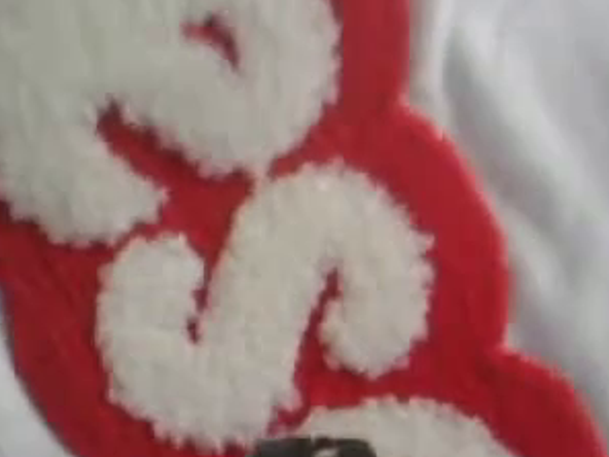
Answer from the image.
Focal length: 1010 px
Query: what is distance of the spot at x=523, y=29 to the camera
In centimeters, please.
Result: 16.3 cm from the camera.
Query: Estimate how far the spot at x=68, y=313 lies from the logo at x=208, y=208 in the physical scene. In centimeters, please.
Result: Close to 2.7 cm.
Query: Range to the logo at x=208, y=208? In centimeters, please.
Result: The logo at x=208, y=208 sits about 15.9 cm away.
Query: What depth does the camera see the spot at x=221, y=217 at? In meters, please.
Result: I'd say 0.159 m.
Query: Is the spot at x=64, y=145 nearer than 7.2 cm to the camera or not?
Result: no
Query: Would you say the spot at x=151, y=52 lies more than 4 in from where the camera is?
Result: yes
